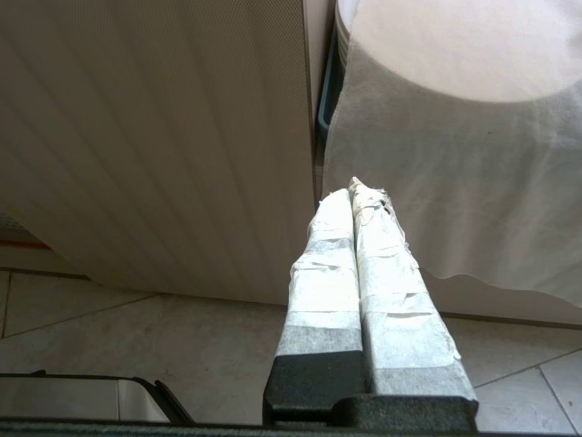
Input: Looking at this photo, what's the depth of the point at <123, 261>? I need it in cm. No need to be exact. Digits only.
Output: 63
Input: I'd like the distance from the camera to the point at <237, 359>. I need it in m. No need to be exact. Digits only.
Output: 0.70
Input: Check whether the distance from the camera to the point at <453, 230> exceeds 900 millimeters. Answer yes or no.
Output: no
